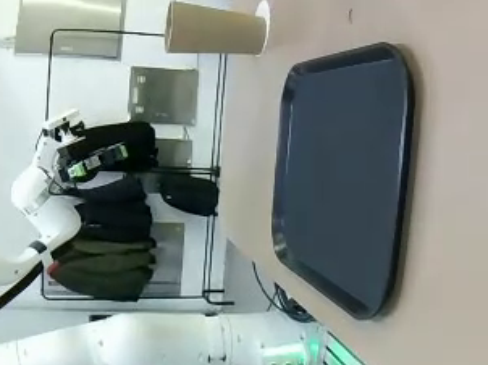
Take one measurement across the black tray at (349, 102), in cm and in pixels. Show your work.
Physical size ≈ 26.8 cm
Edge pixels: (331, 299), (353, 51)
Size in pixels = √((353 − 331)² + (299 − 51)²) = 249 px
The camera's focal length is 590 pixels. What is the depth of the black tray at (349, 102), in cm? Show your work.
Depth = focal length × physical size ÷ size in pixels = 590 × 26.8 ÷ 249 = 63.5 cm
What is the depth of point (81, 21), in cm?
405.5
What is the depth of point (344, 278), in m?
0.62
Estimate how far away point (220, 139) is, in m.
4.50
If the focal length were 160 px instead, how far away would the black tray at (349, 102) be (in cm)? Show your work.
Depth = focal length × physical size ÷ size in pixels = 160 × 26.8 ÷ 249 = 17.2 cm
